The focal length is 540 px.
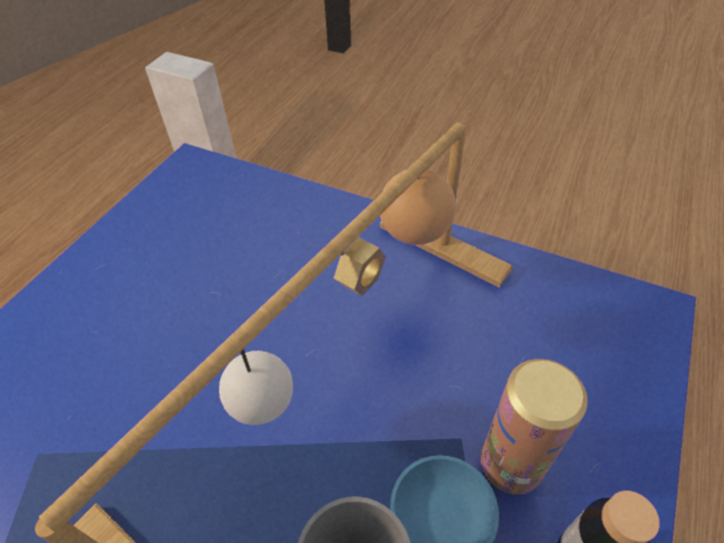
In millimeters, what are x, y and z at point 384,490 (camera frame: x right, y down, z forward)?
(19, 184, 457)

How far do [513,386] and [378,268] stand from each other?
5.62 inches

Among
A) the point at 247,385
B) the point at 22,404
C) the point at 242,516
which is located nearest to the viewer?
the point at 247,385

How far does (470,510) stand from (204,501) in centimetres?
22.0

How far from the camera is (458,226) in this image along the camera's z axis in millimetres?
657

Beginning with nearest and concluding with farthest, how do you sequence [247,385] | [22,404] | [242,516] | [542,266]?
[247,385] → [242,516] → [22,404] → [542,266]

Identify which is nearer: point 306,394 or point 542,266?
point 306,394

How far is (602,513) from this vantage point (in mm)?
353

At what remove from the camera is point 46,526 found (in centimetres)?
28.6

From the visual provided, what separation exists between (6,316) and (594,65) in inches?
98.57

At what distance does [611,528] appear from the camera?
341 millimetres

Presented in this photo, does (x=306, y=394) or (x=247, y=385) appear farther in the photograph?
(x=306, y=394)

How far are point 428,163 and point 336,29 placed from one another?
2.217m

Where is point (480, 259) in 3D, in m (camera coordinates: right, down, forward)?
(0.132, -0.013, 0.606)

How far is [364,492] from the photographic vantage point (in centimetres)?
45.6

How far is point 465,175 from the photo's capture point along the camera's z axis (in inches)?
76.32

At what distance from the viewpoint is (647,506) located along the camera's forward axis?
343 mm

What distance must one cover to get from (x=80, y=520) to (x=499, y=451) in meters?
0.336

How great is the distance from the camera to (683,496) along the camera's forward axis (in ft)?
3.974

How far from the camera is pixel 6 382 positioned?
0.531 meters

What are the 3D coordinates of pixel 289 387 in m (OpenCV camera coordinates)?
(-0.054, 0.086, 0.401)

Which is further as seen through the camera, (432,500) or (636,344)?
(636,344)

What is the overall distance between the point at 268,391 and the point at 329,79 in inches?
86.49
